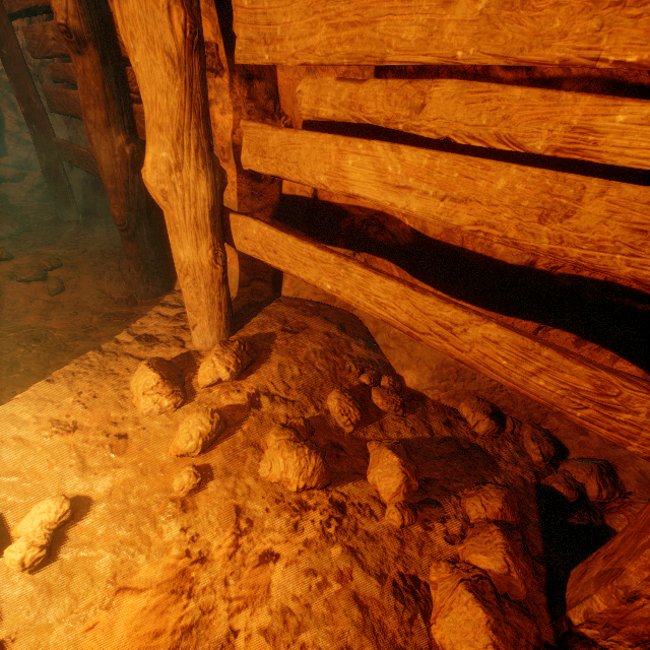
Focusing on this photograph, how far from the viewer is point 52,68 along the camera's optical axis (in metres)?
3.23

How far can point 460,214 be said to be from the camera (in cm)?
119

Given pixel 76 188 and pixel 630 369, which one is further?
pixel 76 188

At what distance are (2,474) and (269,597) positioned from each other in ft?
5.07

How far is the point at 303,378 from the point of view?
7.68 ft

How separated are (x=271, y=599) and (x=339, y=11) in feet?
7.44

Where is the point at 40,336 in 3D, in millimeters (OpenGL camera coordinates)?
(-2174, -89, -2480)

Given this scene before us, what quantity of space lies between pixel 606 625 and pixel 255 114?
10.6 ft

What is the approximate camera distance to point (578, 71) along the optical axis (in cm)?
115

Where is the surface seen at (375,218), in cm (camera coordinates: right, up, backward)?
(36, 76, -231)

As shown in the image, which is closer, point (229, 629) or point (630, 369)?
point (229, 629)

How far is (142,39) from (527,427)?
3.02 metres

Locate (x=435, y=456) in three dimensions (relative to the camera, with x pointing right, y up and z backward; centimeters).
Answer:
(68, -81, -201)

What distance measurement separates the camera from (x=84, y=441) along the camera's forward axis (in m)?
1.87

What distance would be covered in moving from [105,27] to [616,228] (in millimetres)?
3111

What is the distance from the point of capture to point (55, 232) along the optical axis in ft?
14.0

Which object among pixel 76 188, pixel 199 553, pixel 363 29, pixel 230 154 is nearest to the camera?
pixel 363 29

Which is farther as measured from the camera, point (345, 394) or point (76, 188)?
point (76, 188)

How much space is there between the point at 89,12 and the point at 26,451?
2.69m

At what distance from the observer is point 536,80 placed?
1.24m

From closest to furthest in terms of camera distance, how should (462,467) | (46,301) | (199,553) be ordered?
1. (199,553)
2. (462,467)
3. (46,301)

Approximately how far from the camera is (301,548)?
1443 millimetres

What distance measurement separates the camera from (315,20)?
128 cm
